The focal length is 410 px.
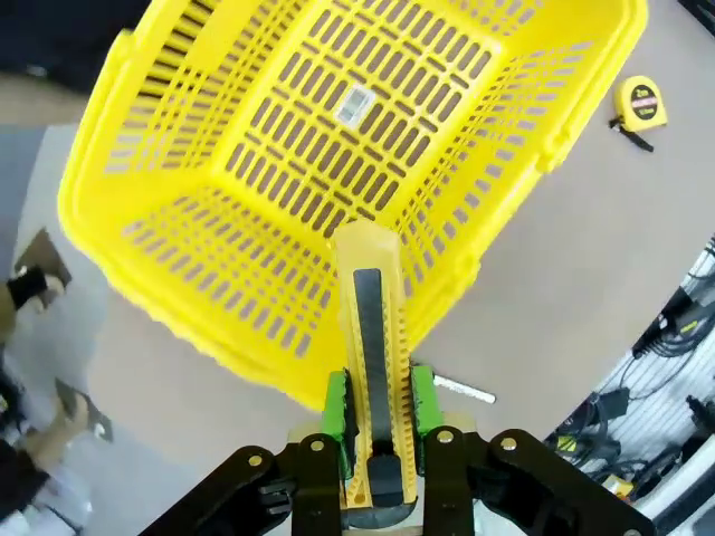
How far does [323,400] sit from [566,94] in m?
0.24

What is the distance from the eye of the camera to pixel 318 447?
101 millimetres

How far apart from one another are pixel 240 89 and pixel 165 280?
0.666 ft

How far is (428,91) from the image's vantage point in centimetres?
36.2

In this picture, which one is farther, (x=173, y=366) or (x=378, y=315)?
(x=173, y=366)

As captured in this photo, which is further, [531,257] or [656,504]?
[656,504]

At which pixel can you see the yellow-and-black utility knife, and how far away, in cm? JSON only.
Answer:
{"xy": [372, 391], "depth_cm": 13.4}

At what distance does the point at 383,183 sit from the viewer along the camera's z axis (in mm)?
391

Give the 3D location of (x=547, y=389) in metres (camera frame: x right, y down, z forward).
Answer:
(0.244, 0.150, 0.461)

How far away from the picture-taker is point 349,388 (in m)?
0.14

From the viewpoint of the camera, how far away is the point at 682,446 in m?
0.65

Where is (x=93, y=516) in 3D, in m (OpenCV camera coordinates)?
(-1.904, 1.777, 2.099)

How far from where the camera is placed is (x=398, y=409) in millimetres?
137

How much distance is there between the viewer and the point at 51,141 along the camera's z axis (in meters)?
1.30

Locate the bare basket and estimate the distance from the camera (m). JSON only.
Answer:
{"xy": [223, 290], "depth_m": 0.288}

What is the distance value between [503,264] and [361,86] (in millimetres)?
233

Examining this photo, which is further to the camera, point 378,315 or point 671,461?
point 671,461

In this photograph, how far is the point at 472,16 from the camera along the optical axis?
315mm

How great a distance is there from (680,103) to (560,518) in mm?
488
